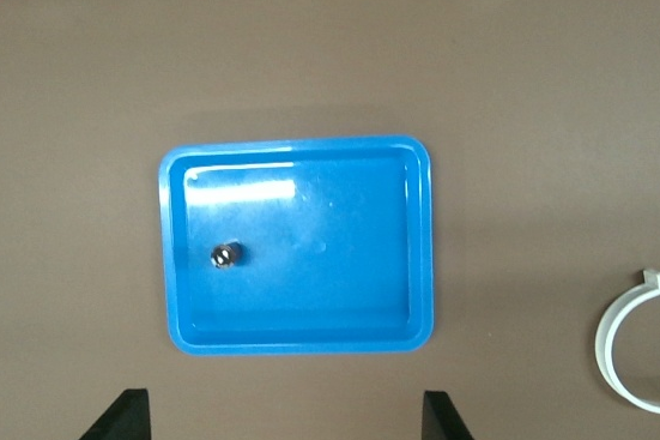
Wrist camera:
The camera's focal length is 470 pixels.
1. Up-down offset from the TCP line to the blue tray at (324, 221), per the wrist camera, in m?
up by 0.050
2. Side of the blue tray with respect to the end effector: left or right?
right
